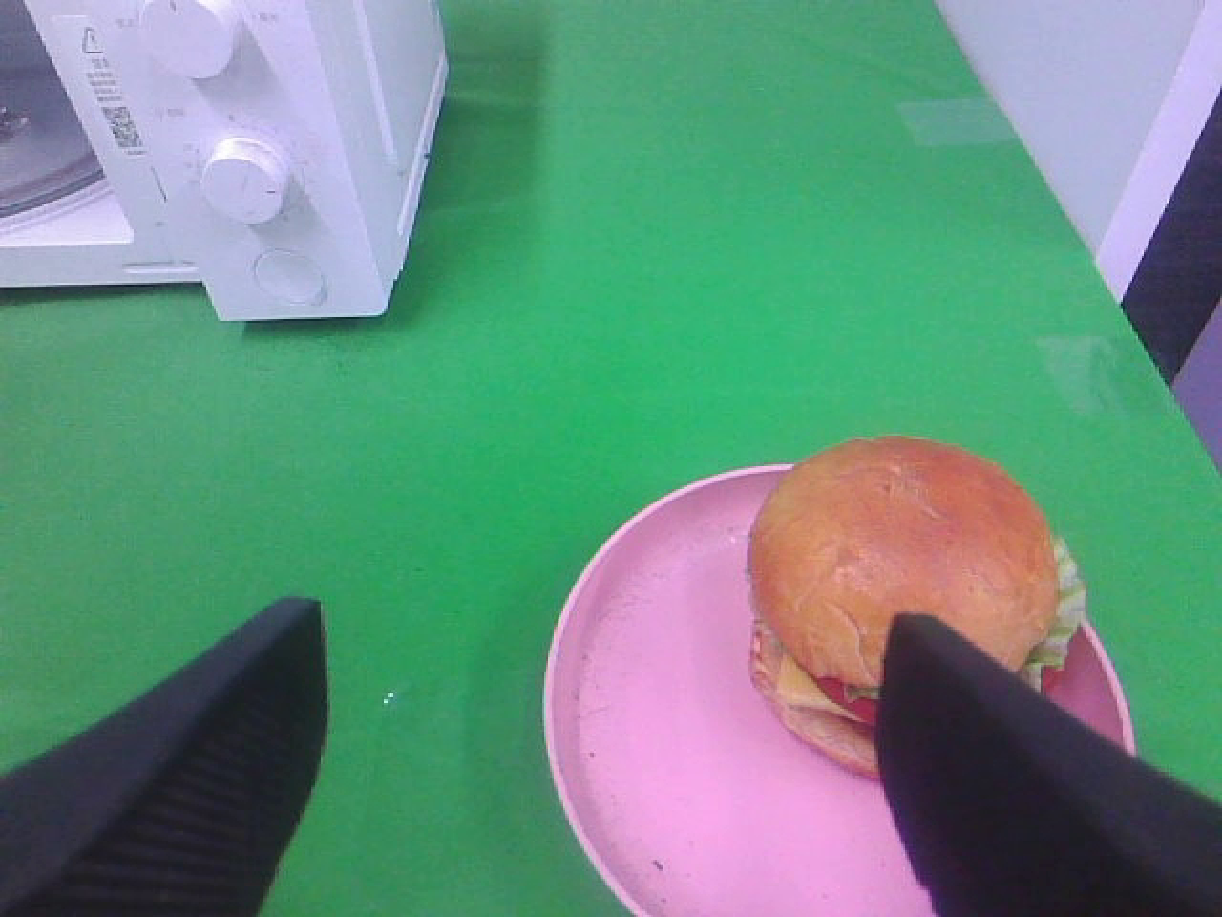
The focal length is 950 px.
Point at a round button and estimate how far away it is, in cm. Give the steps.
Location: (287, 276)
Endpoints: (254, 277), (323, 277)
Apparent span = 323 - 254 = 69 px
Real span: about 3.4 cm
Depth = focal length * real span / apparent span = 950 * 3.4 / 69 = 46.8 cm
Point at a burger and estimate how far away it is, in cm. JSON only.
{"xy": [884, 526], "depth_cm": 31.0}
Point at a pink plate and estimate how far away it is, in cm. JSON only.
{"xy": [701, 810], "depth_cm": 34.5}
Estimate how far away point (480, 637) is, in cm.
39.7
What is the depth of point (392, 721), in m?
0.37
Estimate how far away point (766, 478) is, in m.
0.42
